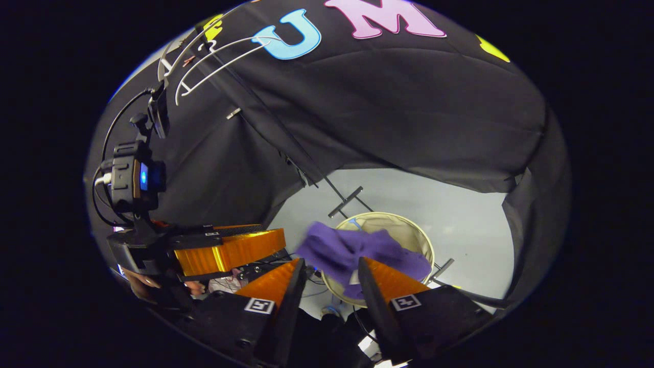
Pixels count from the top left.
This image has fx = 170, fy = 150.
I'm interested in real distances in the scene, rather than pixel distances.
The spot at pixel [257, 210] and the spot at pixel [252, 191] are 17.4 cm apart.
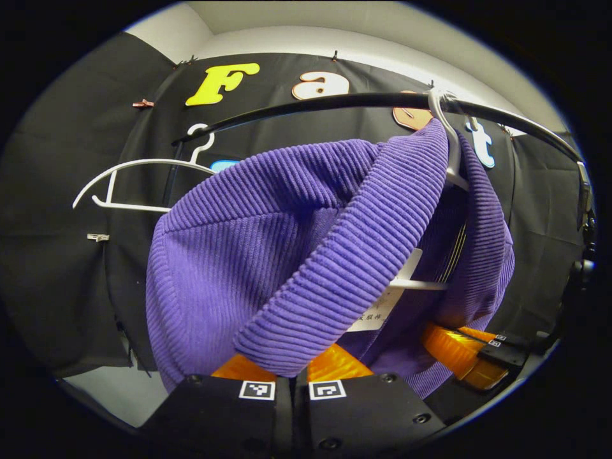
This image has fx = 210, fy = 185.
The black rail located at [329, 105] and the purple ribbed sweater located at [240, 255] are 18.3 cm apart.
